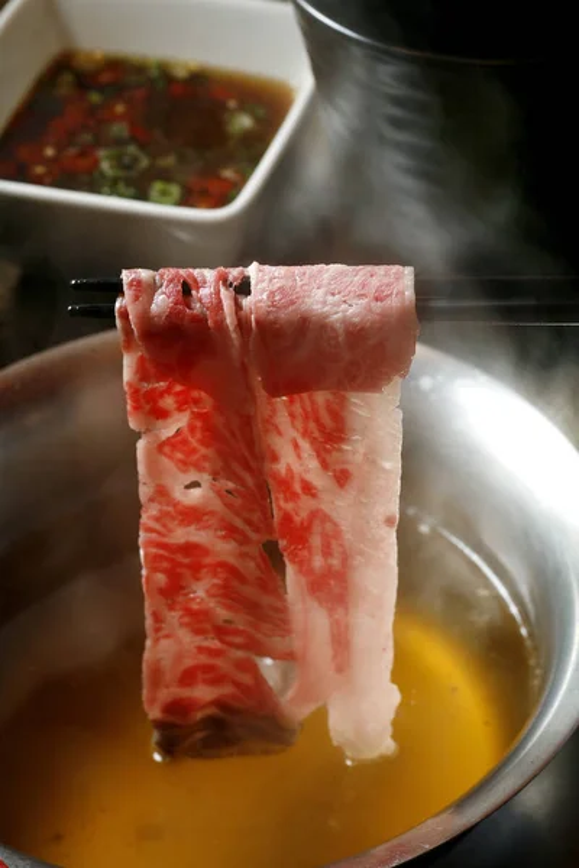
Seen from the camera, the sliced raw beef at (222, 512) lies at a depth of 425 millimeters.
From the sliced raw beef at (222, 512) to point (488, 648) it is 110 millimeters.
From point (280, 622) to point (514, 81) it is 183 millimeters.
